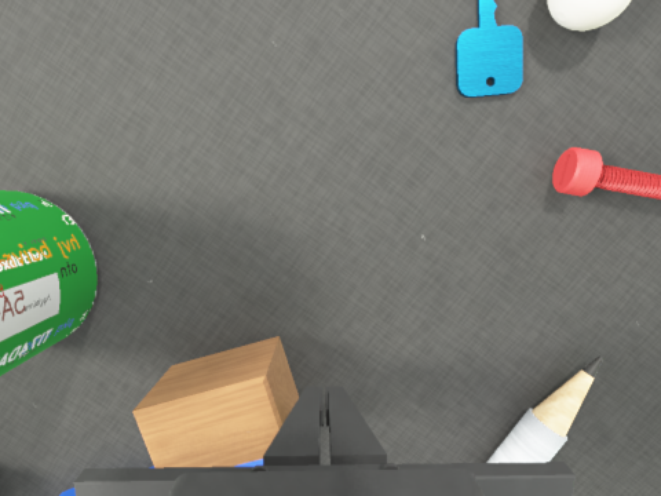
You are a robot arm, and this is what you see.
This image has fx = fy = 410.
nearer the camera? the bolt at pixel (590, 172) or the spot at pixel (126, 419) the bolt at pixel (590, 172)
Quick one: the marker at pixel (547, 422) or the block at pixel (218, 407), which is farther out from the camera? the marker
what is distance between the bolt at pixel (590, 172) and the marker at pixel (547, 422) about 111 mm
Tell me the distance between the camera and the key at pixel (489, 57). about 174 mm
Estimate how far from the lens the spot at pixel (183, 83) is. about 179 mm
Not the pixel distance, the real one: how far is the block at pixel (218, 407) from the spot at pixel (585, 341)? about 169 mm
From where this photo was taken, how far away is the spot at pixel (237, 329)? about 198 mm
I want to know how far the spot at pixel (585, 341) is from the camera. about 198 mm
